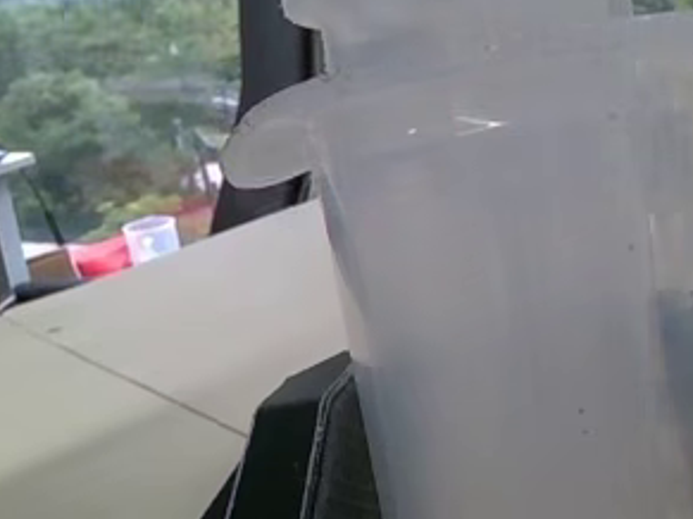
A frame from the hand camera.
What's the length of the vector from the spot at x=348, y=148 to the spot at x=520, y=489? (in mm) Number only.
33

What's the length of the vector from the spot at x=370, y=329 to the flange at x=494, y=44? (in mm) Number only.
26

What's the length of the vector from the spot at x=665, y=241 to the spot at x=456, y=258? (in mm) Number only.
18

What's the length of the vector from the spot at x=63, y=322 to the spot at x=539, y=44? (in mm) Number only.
501

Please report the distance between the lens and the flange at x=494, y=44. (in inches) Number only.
3.0

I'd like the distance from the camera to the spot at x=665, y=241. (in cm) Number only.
7.8

